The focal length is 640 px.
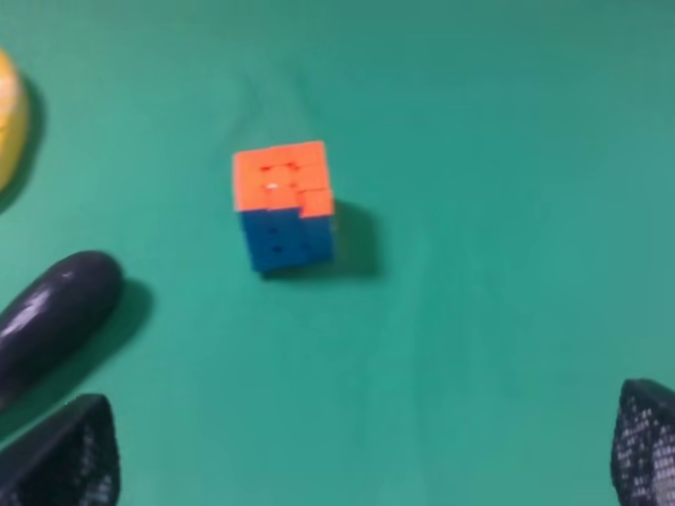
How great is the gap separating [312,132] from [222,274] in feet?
0.486

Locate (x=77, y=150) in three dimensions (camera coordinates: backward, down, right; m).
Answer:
(-0.508, -0.081, -0.205)

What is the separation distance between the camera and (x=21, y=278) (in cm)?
43.9

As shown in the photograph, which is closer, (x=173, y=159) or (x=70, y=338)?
(x=70, y=338)

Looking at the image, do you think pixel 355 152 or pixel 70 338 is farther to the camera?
pixel 355 152

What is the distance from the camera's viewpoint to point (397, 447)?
365 millimetres

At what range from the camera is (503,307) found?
1.364 ft

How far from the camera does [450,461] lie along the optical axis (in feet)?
1.181

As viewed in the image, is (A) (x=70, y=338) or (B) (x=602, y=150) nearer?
(A) (x=70, y=338)

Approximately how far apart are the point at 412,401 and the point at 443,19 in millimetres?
377

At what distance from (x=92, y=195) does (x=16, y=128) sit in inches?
3.20

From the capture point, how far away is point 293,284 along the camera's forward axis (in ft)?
1.413

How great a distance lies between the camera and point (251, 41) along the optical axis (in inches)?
23.08

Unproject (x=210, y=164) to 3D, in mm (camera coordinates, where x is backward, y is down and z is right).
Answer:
(-497, -69, -100)

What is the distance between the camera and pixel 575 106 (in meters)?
0.523

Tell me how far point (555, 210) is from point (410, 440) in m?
0.202

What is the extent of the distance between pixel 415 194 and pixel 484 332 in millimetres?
121

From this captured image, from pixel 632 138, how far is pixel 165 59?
0.396 metres

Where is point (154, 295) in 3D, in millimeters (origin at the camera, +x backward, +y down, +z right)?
(-429, 28, -123)

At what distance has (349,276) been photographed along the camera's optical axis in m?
0.433

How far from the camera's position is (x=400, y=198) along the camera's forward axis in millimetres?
472
